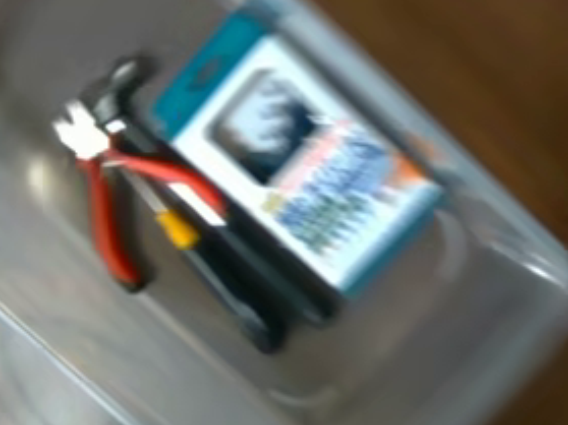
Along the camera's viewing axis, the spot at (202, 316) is 38.7 cm out.
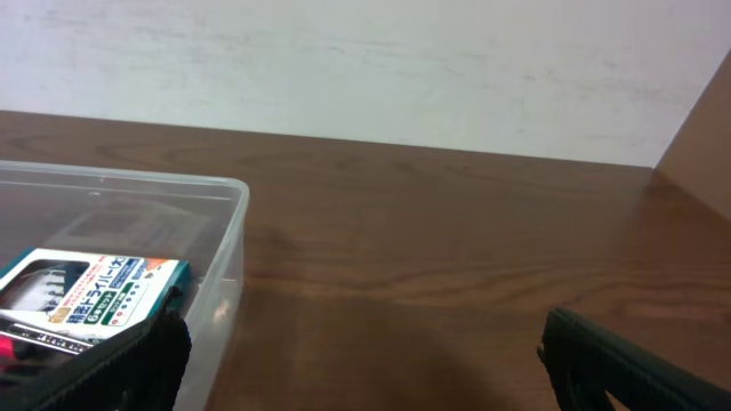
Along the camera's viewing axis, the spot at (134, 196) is 28.5 cm out.
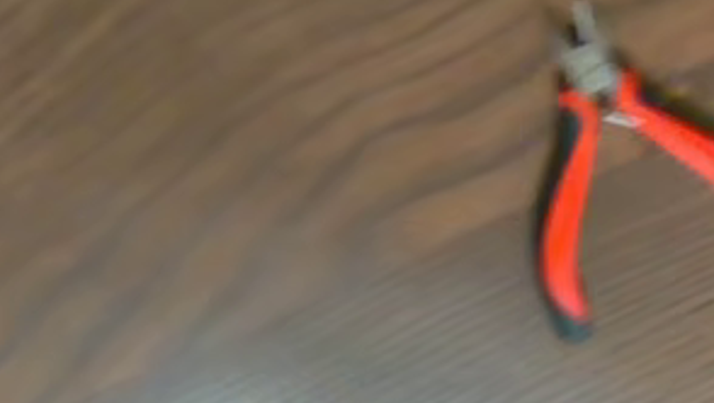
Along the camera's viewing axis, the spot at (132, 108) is 26.7 cm out.
